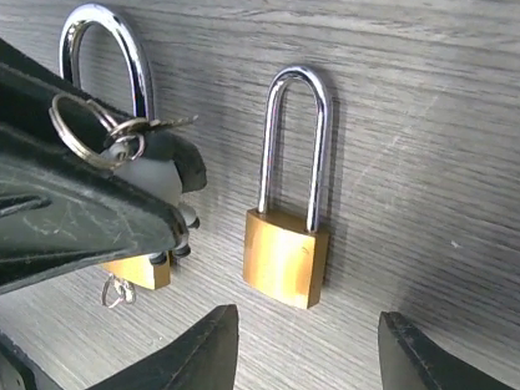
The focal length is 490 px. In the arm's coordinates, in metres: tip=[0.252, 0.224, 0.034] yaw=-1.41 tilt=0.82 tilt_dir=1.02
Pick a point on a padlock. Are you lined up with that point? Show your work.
Padlock: pixel (287, 258)
Spot straight below the gripper: (343, 302)
Gap right in the image ≈ -0.014 m
Gap up in the image ≈ 0.016 m
Image right, in the arm's axes = (cos(yaw), sin(yaw)) = (cos(-1.41), sin(-1.41)) = (0.160, -0.987)
Image up, in the arm's axes = (-sin(yaw), cos(yaw)) = (0.987, 0.160)
Move = gap right × image right + gap up × image up = -0.014 × (0.160, -0.987) + 0.016 × (0.987, 0.160) = (0.014, 0.016) m
Goal = tip + move = (0.252, 0.224) + (0.014, 0.016) = (0.266, 0.240) m
Distance to move = √(0.014² + 0.016²) = 0.021 m
Lined up (within 0.02 m)? 0.021 ≥ 0.02, so no
